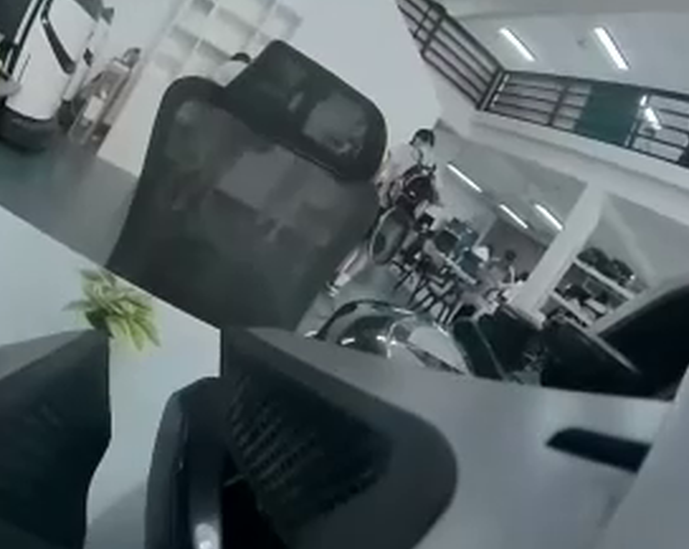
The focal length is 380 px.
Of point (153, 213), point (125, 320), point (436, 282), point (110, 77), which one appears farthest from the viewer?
point (436, 282)

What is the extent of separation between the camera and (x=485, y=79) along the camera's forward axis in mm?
5596

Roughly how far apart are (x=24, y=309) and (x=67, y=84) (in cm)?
222.9

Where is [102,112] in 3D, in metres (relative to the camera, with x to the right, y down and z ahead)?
(-1.765, -1.166, 2.308)

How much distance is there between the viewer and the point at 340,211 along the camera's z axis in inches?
33.44

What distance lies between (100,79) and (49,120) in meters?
0.799

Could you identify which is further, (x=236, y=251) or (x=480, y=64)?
(x=480, y=64)

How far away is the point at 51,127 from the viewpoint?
5.707ft

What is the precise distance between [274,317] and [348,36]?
326.2cm

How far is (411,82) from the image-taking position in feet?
12.379

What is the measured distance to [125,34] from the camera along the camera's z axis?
92.88 inches

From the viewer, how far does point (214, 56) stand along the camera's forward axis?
2.743 meters

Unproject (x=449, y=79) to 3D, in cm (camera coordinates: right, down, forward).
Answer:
(167.7, -261.8, 538.0)

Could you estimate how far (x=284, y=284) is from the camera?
843 mm

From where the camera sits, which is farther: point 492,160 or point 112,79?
point 492,160

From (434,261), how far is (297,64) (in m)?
5.040

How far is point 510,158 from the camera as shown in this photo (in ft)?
18.907
